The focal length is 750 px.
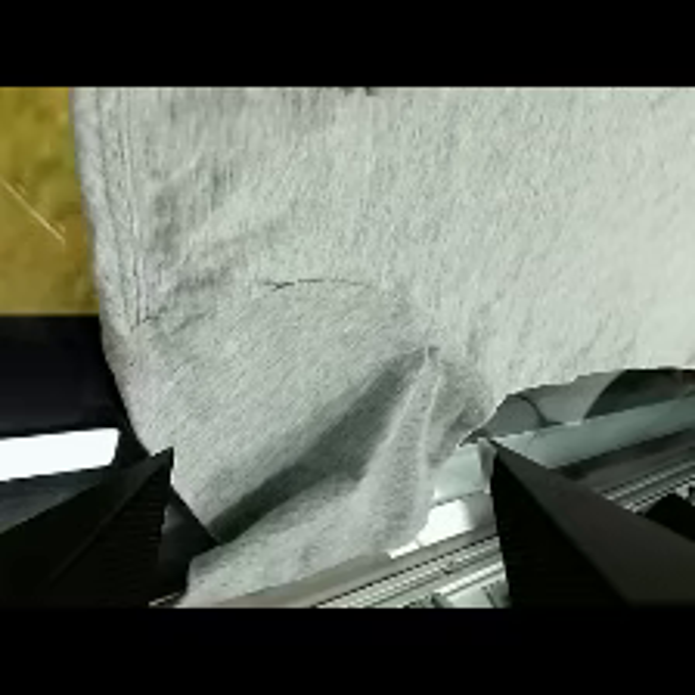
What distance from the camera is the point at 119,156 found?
0.18 meters

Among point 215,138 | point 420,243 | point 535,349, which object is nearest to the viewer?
point 215,138

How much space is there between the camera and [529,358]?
0.39 meters

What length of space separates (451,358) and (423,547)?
0.548 ft

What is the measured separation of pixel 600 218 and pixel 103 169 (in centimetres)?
25.6

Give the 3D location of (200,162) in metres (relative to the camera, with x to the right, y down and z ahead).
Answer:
(-0.033, -0.052, 0.198)

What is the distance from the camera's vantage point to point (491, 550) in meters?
0.50

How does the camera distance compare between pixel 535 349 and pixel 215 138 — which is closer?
pixel 215 138

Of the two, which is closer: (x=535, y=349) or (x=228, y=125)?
(x=228, y=125)

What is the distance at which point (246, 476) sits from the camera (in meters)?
0.29

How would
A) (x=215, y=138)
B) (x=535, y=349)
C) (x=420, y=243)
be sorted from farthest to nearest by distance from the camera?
(x=535, y=349)
(x=420, y=243)
(x=215, y=138)

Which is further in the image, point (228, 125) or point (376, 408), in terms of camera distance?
point (376, 408)

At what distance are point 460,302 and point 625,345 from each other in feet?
0.63

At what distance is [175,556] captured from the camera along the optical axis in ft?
0.98

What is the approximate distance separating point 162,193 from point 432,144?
0.10 metres

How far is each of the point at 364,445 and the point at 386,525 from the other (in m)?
0.09

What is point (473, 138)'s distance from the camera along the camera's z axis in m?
0.27

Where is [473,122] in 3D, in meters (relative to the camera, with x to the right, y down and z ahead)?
(0.053, -0.084, 0.262)

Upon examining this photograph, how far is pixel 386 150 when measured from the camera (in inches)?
9.49

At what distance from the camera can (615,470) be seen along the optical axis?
0.61 m

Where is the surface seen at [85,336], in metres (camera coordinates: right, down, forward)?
(-0.071, -0.007, 0.222)

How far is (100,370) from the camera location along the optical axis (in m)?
0.23
